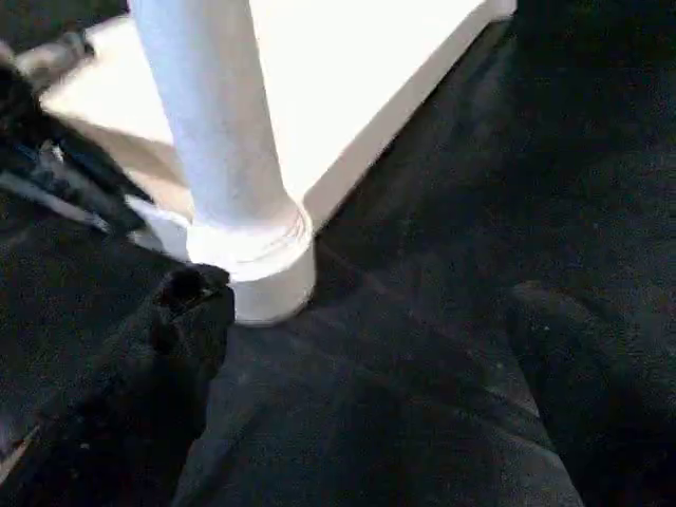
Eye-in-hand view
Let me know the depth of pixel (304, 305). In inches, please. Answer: Estimated at 7.9 in.
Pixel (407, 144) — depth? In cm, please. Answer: It's roughly 29.3 cm from the lens.
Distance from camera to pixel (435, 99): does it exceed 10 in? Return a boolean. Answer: True
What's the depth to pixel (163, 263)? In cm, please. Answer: Somewhere near 22.8 cm.
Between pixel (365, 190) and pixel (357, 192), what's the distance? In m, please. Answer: It comes to 0.005 m.
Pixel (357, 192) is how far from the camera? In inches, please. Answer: I'd say 10.2 in.
